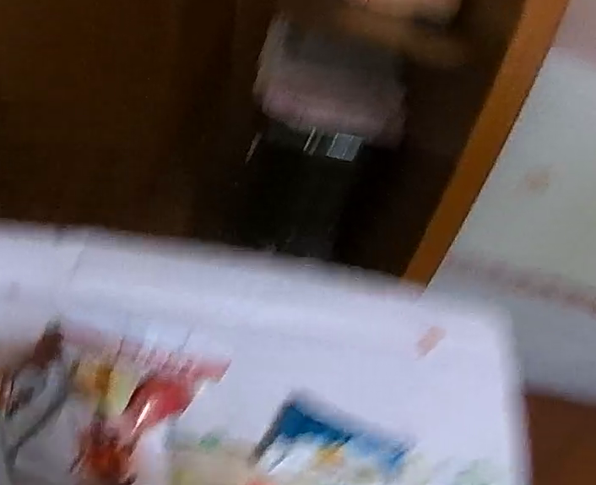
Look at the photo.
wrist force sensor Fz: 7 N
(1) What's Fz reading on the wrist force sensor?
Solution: 7 N
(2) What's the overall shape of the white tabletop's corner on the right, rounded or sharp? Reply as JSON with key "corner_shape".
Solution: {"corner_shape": "rounded"}
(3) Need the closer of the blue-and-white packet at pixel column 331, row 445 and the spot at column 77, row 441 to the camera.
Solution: The spot at column 77, row 441
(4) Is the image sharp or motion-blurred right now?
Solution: The image is clearly motion-blurred.
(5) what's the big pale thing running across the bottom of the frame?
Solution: It looks like a white tabletop with several colourful items on it.
